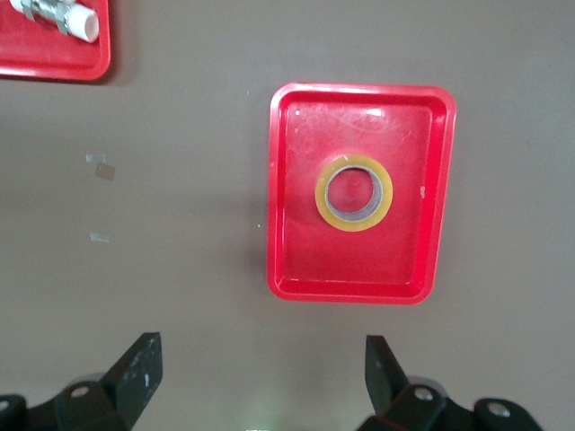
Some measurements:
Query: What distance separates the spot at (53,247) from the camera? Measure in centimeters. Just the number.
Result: 58.1
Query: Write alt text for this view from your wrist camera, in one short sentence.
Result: A roll of yellow tape sits in a red tray on a grey surface, with two black gripper fingers below.
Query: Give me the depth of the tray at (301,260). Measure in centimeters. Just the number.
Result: 57.4
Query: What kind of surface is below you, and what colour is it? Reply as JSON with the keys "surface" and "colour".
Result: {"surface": "flat, smooth surface", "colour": "grey"}
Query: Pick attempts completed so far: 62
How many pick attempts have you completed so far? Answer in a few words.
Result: 62 pick attempts
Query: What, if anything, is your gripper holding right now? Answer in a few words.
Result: Nothing, it's empty.
